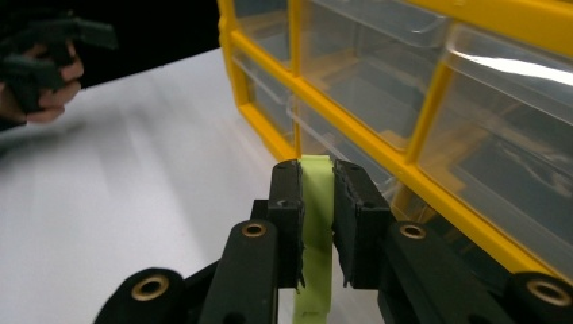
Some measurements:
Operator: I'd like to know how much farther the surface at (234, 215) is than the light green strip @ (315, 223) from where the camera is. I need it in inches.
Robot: 8.3 inches
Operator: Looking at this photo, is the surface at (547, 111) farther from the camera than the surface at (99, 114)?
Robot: no
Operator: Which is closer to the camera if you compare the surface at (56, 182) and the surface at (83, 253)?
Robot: the surface at (83, 253)
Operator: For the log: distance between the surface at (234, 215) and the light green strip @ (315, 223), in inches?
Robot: 8.8 inches
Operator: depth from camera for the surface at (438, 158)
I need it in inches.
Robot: 6.1 inches
